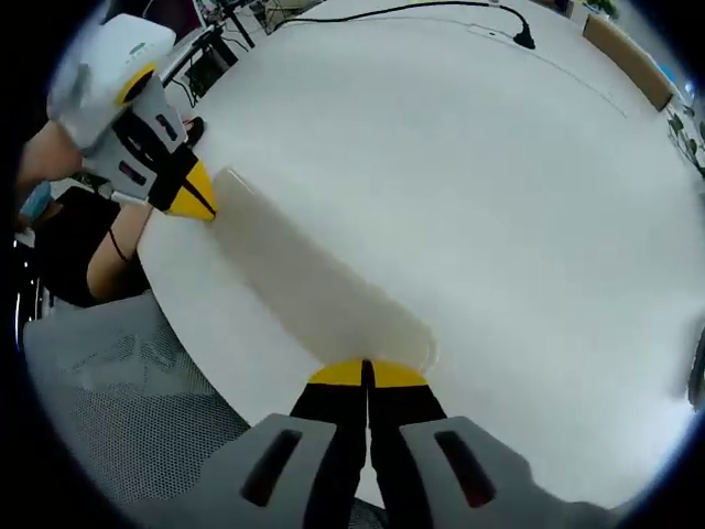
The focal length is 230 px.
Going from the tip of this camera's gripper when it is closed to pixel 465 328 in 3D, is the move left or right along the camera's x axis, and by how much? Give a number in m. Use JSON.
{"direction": "right", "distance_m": 0.055}

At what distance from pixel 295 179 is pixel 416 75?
0.173 meters

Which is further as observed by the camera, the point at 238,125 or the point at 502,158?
the point at 238,125

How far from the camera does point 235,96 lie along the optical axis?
26.1 centimetres

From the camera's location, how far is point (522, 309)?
0.132 m

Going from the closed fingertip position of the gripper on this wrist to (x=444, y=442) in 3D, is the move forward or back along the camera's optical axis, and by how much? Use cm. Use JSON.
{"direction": "back", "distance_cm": 7.7}

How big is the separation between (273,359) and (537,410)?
21.3 centimetres

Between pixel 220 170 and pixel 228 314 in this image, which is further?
pixel 220 170

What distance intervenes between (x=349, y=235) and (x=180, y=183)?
5.45 inches

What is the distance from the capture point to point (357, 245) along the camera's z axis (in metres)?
0.167

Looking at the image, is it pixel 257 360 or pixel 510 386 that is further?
pixel 257 360

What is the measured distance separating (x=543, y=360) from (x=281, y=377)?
0.659 ft

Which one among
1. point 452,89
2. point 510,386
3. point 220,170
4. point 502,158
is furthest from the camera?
point 220,170

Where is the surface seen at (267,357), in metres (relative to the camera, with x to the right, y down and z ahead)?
(-0.079, 0.081, 0.166)

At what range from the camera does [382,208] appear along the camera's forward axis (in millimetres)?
167

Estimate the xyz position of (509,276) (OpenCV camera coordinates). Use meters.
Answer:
(0.100, 0.013, 0.138)

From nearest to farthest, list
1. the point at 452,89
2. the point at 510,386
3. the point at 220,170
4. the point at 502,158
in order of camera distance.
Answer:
the point at 510,386 → the point at 502,158 → the point at 452,89 → the point at 220,170

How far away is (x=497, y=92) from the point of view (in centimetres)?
16.7

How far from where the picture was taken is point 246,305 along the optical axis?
0.179 metres

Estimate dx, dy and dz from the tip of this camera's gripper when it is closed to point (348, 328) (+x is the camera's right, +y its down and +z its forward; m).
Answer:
(-0.022, -0.008, 0.023)

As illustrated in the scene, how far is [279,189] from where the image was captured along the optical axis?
193mm

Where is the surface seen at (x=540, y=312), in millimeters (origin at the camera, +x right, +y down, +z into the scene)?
(124, 39, 128)

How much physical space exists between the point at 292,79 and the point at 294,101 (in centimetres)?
5.9

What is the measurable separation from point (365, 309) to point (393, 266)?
0.115 feet

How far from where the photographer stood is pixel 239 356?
0.172m

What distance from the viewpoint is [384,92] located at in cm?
19.2

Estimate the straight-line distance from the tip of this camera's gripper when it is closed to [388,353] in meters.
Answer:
0.020
